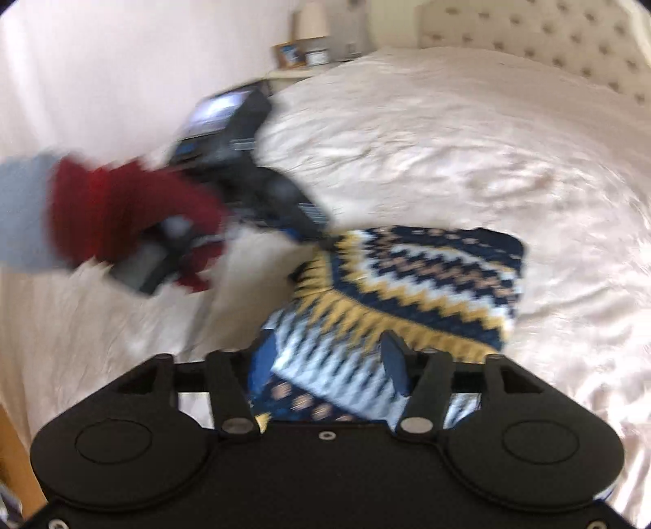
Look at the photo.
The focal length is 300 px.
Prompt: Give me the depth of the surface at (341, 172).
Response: 0.441 m

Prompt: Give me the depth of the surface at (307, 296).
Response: 0.263 m

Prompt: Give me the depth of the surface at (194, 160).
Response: 0.182 m

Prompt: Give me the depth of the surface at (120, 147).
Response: 0.969 m

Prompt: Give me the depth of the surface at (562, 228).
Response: 0.323 m

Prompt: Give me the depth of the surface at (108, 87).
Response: 0.787 m

